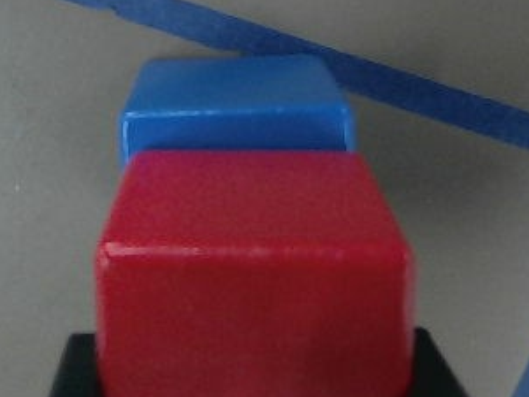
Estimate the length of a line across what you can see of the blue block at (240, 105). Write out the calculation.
True span ≈ 4.9 cm
Endpoints: (120, 115), (346, 97)
Apparent span = sqrt((346 - 120)^2 + (115 - 97)^2) = 227 px
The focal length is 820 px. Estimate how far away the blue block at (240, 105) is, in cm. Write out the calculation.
Depth = focal length * true span / apparent span = 820 * 4.9 / 227 = 17.7 cm
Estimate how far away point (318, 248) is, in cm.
12.8
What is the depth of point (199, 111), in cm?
17.2
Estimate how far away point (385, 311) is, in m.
0.128
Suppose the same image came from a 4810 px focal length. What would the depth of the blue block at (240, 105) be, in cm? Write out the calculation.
Depth = focal length * true span / apparent span = 4810 * 4.9 / 227 = 103.8 cm
